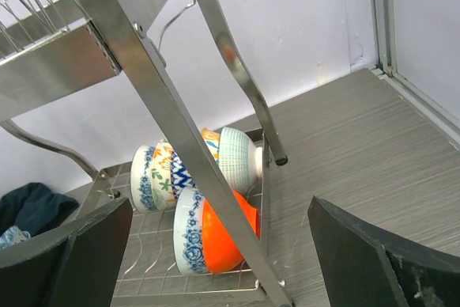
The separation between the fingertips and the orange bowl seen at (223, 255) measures two hundred thirty millimetres.
